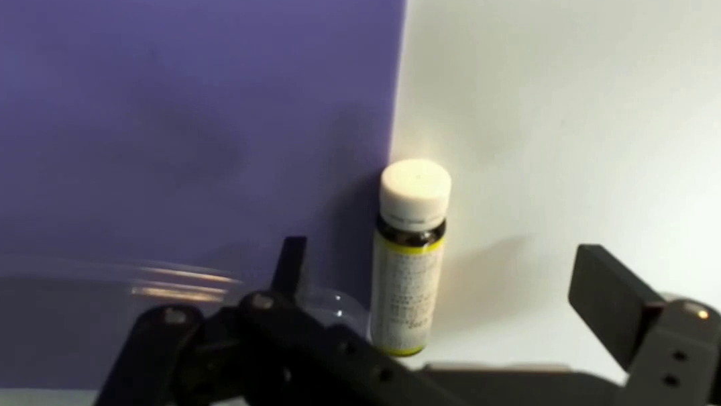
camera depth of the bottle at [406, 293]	173 mm
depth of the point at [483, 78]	154 mm
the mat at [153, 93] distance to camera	148 mm
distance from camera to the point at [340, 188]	174 mm
